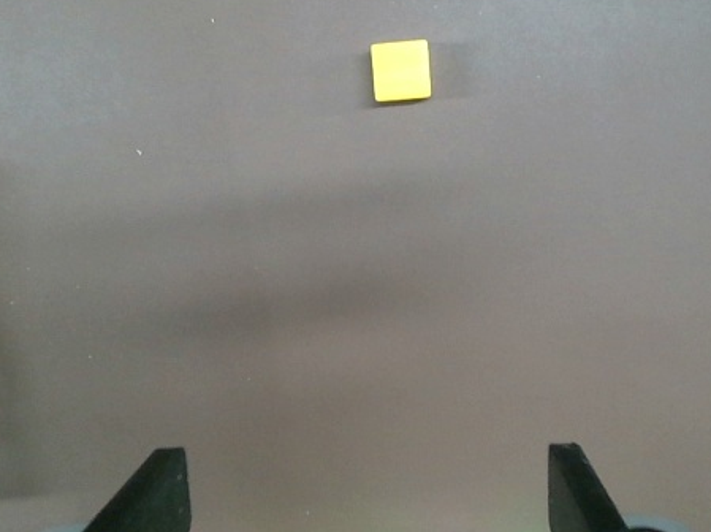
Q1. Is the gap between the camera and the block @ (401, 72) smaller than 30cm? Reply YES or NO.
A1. NO

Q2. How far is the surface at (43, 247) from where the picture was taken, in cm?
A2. 67.0cm

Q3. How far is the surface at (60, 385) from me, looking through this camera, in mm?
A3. 718mm

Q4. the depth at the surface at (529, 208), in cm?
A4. 58.8cm

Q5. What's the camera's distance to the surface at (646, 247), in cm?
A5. 58.3cm

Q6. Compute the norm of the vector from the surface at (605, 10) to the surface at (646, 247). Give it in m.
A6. 0.231m

